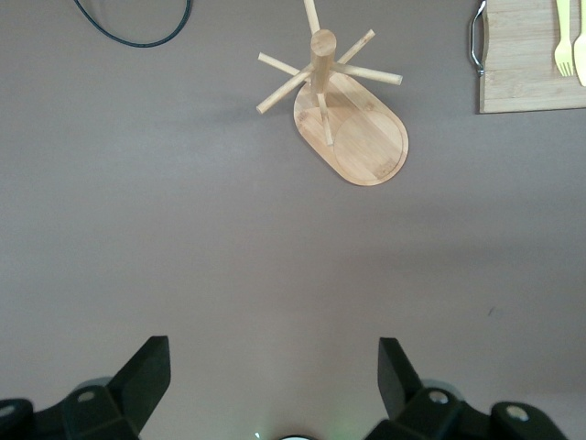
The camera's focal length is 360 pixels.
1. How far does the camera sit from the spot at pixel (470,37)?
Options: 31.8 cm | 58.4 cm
58.4 cm
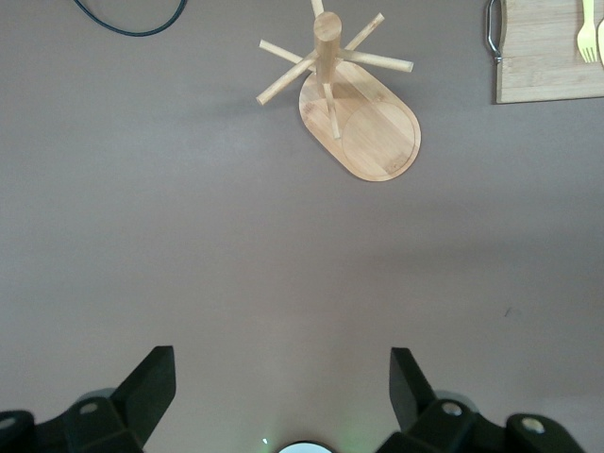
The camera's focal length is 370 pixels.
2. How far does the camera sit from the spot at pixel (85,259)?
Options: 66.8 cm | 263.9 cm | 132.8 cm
66.8 cm
